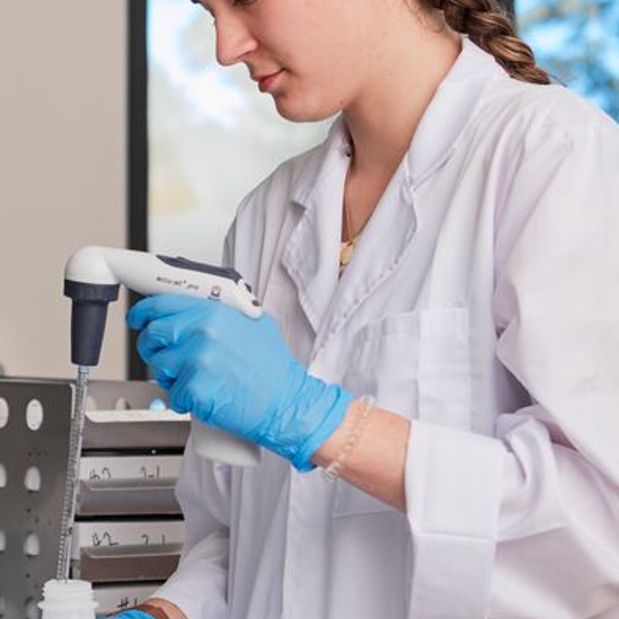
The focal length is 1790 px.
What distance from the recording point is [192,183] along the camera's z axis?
13.0 feet

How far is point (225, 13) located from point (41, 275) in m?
2.20

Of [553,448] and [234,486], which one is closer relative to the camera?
[553,448]

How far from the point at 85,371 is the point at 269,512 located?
281 millimetres

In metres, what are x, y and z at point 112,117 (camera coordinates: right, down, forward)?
(-0.42, -0.41, 3.78)

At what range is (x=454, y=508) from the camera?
1351 millimetres

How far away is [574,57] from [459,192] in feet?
8.55

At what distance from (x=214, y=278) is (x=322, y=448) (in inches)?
6.4

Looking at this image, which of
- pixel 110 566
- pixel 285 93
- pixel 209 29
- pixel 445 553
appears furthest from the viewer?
pixel 209 29

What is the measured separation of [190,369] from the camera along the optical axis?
1.40 metres

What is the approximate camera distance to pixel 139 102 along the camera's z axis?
3946mm

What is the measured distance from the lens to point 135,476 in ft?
6.38

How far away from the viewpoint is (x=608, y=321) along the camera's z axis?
1389 millimetres

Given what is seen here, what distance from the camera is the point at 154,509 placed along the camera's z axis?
6.37ft

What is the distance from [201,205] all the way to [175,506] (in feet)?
6.77

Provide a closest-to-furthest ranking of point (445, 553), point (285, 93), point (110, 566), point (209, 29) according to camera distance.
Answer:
point (445, 553) < point (285, 93) < point (110, 566) < point (209, 29)

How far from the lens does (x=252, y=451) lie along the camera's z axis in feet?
4.79

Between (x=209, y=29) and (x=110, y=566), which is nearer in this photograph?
(x=110, y=566)

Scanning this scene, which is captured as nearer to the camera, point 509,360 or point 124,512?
point 509,360

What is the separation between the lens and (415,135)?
1573 millimetres

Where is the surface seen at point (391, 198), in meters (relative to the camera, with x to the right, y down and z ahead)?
(0.07, -0.10, 1.58)

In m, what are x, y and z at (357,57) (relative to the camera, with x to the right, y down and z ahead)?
(0.04, -0.23, 1.60)

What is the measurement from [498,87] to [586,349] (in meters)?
0.31
